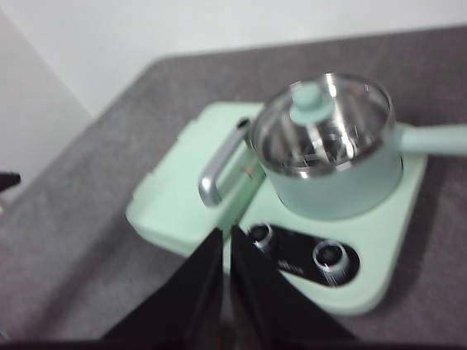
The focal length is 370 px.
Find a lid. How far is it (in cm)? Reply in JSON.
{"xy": [329, 120], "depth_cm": 41.4}
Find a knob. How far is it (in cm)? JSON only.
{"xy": [329, 254], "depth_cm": 37.6}
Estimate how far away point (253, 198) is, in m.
0.50
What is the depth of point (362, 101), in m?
0.42
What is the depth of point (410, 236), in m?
0.43
